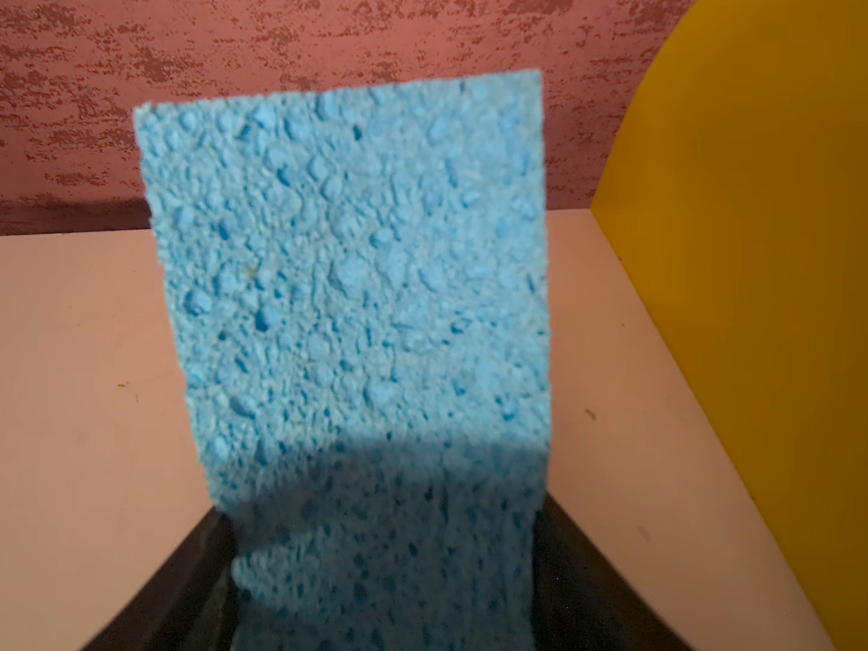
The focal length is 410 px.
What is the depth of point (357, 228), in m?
0.077
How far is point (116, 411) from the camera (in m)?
0.149
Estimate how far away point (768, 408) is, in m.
0.114
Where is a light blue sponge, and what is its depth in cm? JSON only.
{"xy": [351, 210], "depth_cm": 7.6}
